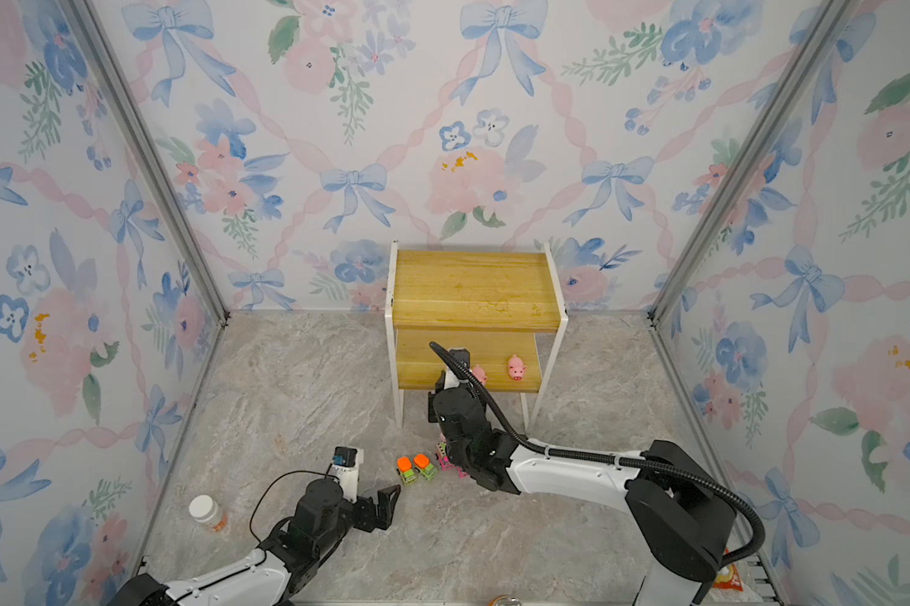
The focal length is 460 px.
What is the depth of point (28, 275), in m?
0.627
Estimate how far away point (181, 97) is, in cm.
84.3
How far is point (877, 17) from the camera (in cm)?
67.7
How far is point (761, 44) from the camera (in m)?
0.772
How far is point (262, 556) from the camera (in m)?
0.621
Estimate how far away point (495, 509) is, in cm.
89.7
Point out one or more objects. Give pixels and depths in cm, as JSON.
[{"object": "pink toy pig", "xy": [517, 366], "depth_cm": 88.2}, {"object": "white capped pill bottle", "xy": [204, 508], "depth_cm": 81.9}]
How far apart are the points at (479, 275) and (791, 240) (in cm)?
56.5
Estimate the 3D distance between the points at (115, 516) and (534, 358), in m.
0.844
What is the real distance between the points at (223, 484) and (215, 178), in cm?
63.7
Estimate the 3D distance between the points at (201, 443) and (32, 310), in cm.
44.3
